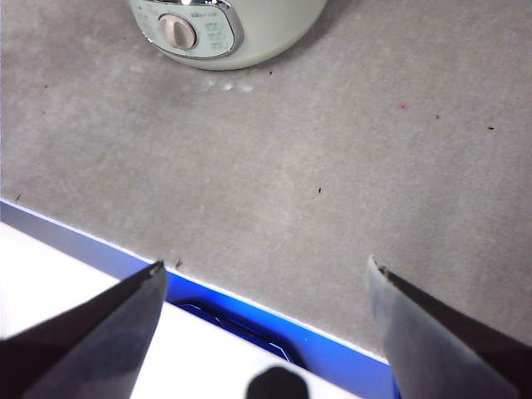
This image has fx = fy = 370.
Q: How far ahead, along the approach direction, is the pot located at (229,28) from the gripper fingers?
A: Approx. 29.4 cm
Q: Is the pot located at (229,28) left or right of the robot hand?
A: Left
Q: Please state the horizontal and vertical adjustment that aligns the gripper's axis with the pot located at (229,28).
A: 4.3 cm to the left; 9.4 cm up
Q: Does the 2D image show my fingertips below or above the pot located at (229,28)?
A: Below
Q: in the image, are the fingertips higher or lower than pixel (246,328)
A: Higher
